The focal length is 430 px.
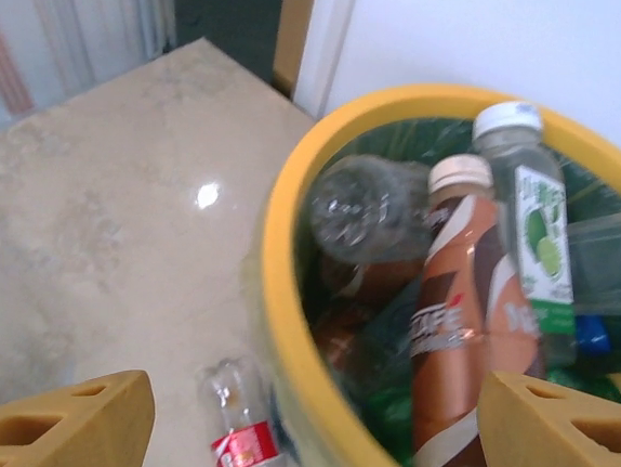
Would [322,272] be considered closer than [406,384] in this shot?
No

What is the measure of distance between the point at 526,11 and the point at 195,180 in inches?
17.13

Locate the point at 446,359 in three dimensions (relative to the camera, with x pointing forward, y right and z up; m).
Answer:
(0.179, 0.058, -0.053)

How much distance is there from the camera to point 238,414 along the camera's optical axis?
40.1 cm

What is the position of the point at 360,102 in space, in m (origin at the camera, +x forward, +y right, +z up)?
(0.259, 0.031, 0.079)

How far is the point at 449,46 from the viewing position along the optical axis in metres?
0.511

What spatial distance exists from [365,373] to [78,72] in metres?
0.663

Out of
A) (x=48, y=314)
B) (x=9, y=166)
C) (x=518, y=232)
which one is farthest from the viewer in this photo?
(x=9, y=166)

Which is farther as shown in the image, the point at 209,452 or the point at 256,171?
the point at 256,171

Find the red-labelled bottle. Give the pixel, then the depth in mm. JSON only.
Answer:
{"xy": [241, 436], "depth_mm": 366}

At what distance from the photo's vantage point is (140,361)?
0.442 m

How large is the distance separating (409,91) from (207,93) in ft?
1.578

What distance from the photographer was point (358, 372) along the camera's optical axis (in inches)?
11.21

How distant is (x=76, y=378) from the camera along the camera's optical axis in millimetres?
421

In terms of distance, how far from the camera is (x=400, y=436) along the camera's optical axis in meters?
0.211

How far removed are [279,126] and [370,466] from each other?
1.894 feet

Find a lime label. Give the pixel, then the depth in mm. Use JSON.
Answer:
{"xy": [532, 223], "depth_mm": 236}

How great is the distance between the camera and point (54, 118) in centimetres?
59.0

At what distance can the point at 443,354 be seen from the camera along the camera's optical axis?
0.181 m
